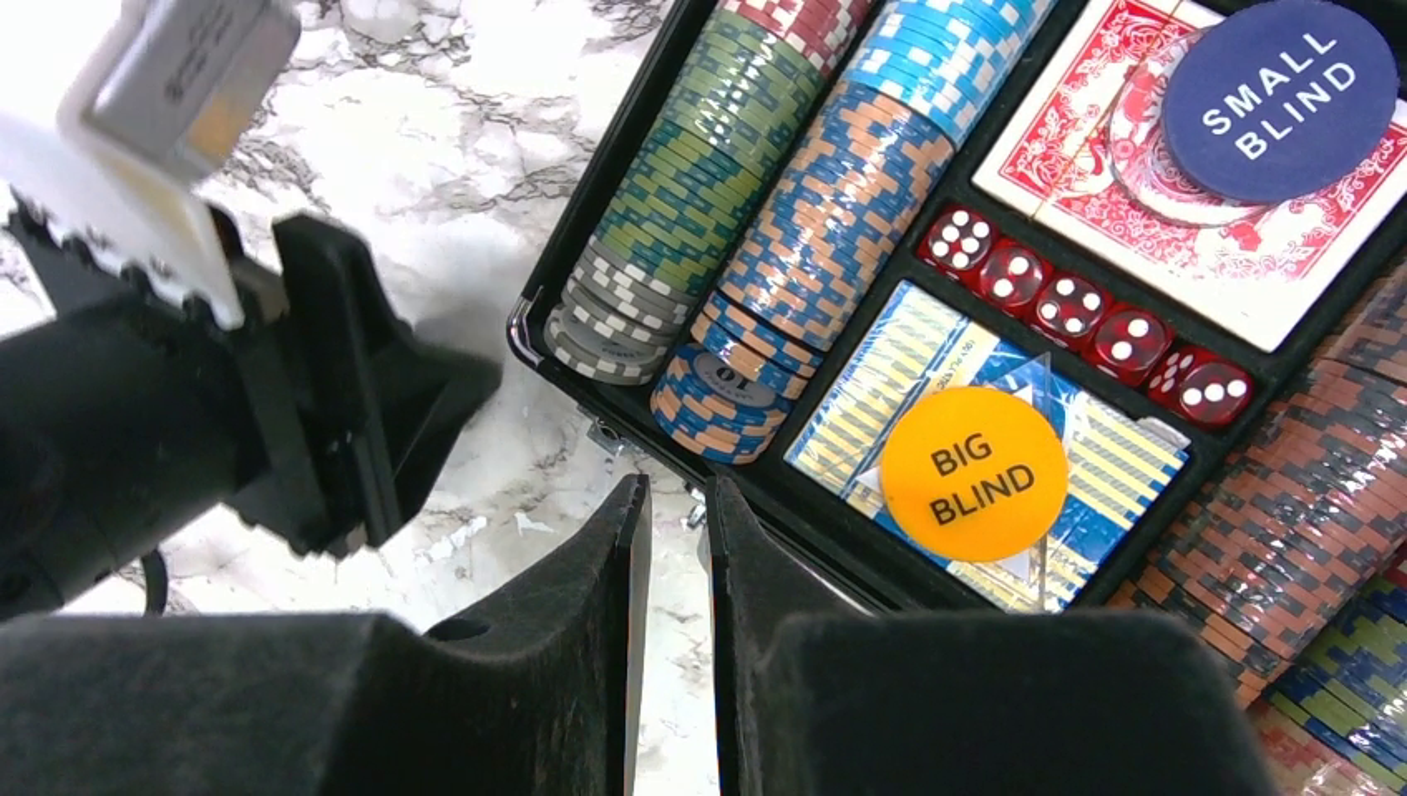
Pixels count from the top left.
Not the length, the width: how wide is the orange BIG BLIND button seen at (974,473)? 4.8 cm
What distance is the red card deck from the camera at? 18.9 cm
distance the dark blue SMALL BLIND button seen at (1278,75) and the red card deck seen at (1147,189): 3.6 cm
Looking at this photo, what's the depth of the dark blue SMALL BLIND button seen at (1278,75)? 17.3 cm
